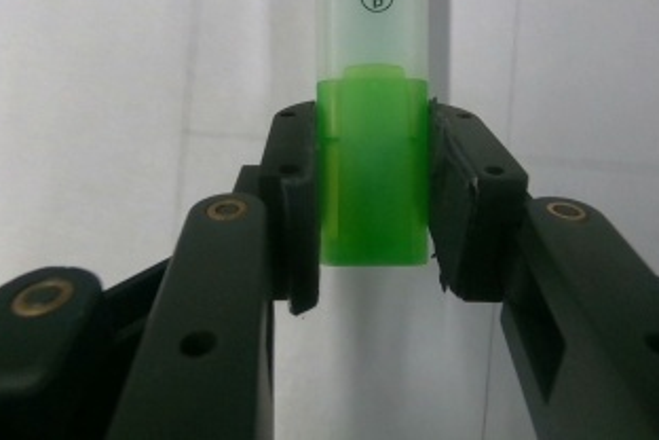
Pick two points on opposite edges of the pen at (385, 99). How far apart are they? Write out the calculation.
Real size ~ 2.1 cm
Edge pixels: (317, 99), (427, 99)
Size in pixels = 427 - 317 = 110 px
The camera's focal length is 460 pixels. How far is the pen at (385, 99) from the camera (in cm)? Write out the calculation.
Distance from the camera = focal length * real size / size in pixels = 460 * 2.1 / 110 = 8.8 cm
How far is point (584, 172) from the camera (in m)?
0.122
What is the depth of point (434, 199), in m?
0.087
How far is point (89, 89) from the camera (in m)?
0.144
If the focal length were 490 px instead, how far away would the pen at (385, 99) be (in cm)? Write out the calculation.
Distance from the camera = focal length * real size / size in pixels = 490 * 2.1 / 110 = 9.4 cm
